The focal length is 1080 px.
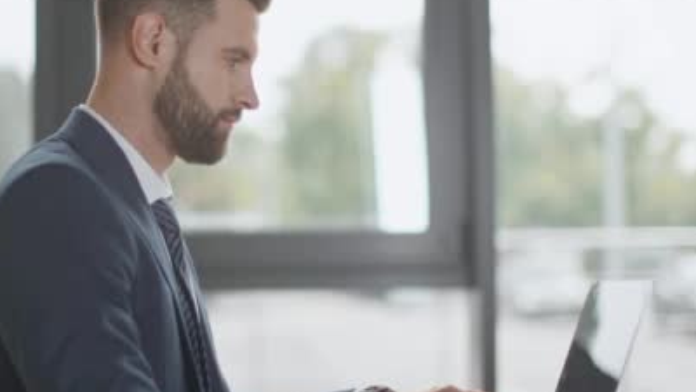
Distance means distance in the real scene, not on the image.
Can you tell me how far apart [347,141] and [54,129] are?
0.66m

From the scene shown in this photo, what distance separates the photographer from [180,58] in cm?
137

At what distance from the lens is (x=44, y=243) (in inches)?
43.2

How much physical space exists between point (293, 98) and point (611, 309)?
1.30 m

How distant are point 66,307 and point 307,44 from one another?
139 centimetres

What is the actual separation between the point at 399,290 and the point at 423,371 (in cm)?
161

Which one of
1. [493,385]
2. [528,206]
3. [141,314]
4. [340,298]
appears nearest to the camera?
[141,314]

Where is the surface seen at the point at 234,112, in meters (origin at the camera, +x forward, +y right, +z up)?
(1.44, -0.15, 0.11)

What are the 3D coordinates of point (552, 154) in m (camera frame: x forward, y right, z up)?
(4.71, 0.88, 0.18)

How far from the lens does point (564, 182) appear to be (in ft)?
15.8

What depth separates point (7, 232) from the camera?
1.11 metres

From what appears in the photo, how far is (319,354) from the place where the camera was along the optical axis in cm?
348

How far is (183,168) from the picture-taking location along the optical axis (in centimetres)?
241

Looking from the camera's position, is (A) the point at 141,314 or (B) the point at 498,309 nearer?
(A) the point at 141,314

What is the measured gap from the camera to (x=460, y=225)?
2267mm

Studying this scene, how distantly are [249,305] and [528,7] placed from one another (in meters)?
0.98

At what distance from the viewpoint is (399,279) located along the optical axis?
225 centimetres

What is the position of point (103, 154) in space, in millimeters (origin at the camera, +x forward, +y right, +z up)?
(1284, -291, 50)

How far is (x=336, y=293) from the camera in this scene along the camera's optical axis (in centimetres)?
227

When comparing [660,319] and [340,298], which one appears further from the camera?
[660,319]

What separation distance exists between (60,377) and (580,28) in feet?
7.35

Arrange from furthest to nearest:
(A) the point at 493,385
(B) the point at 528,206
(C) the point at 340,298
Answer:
1. (B) the point at 528,206
2. (C) the point at 340,298
3. (A) the point at 493,385

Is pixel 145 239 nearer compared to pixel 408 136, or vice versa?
pixel 145 239
